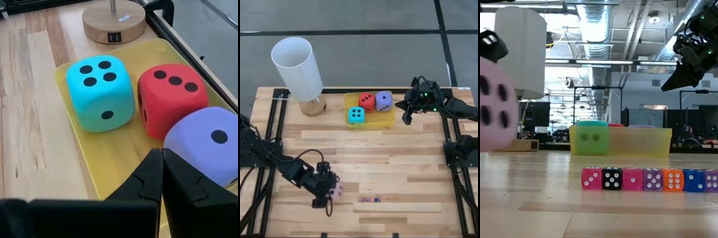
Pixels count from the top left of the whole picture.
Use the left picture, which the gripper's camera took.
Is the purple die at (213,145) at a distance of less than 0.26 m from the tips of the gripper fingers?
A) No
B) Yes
B) Yes
